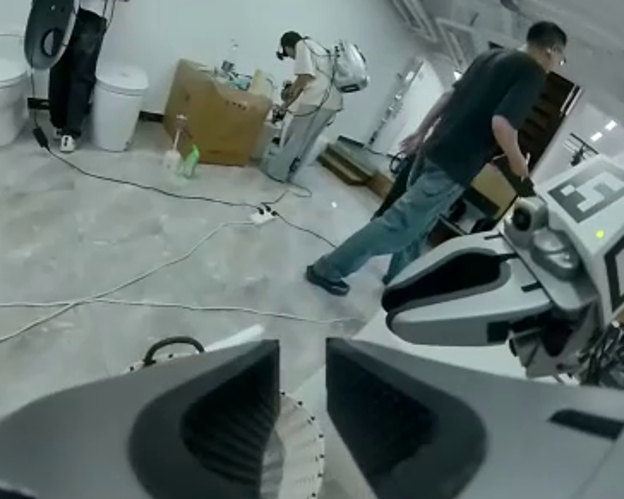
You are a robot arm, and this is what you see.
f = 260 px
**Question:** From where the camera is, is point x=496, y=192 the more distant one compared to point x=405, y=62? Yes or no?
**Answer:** No

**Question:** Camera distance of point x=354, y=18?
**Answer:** I'd estimate 2.55 meters.

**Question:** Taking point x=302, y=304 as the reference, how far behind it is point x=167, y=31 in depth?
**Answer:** It's 0.22 meters farther away.

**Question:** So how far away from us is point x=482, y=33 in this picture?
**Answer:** It's about 2.35 meters away.

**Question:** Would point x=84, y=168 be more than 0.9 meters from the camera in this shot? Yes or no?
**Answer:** Yes

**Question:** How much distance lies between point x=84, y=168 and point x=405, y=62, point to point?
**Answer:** I get 5.03 meters.

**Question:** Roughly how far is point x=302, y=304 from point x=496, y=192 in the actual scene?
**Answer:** About 2.90 meters, straight-line.

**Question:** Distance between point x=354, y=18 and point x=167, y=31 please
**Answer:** I get 2.37 meters.

